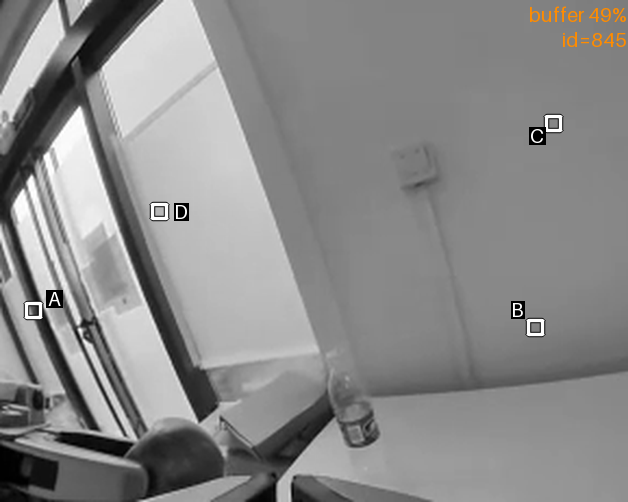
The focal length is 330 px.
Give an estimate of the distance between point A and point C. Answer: about 299cm
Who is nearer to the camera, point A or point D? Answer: point D
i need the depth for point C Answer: about 60cm
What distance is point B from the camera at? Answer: about 66cm
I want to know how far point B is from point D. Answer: about 146cm
